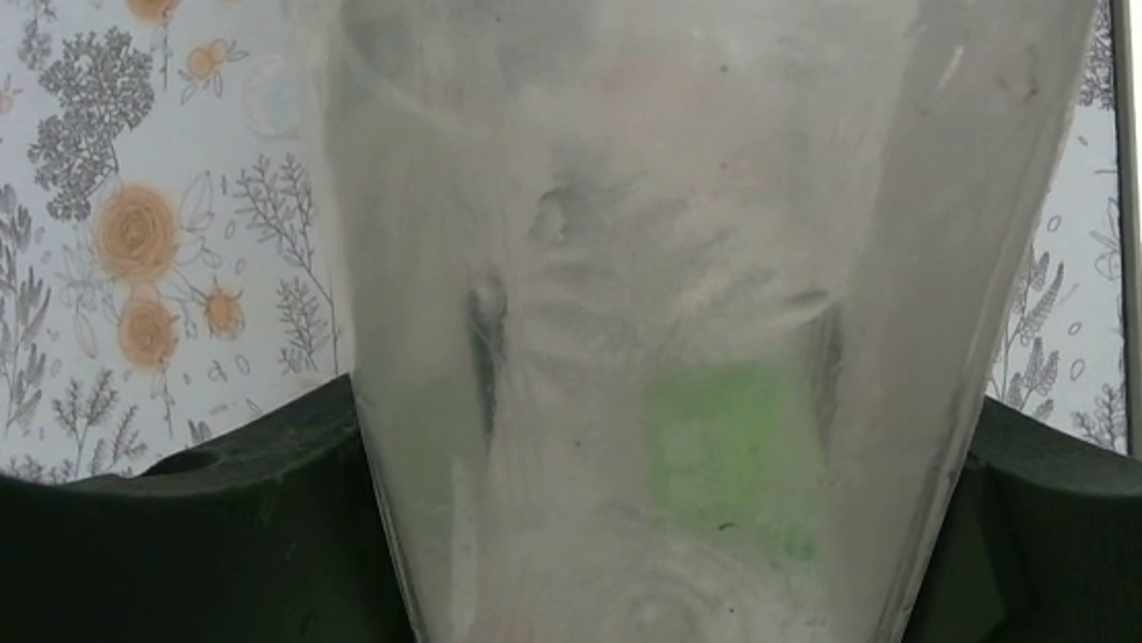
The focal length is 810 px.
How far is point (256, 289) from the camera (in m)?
0.326
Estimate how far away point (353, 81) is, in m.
0.322
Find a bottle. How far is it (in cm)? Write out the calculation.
Pixel: (691, 15)
Endpoints: (330, 210), (1037, 210)
Apparent size = 1037 - 330 = 707 px
Real size: about 26.2 cm
Distance from the camera = focal length * real size / apparent size = 810 * 26.2 / 707 = 30.0 cm
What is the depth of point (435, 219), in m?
0.318
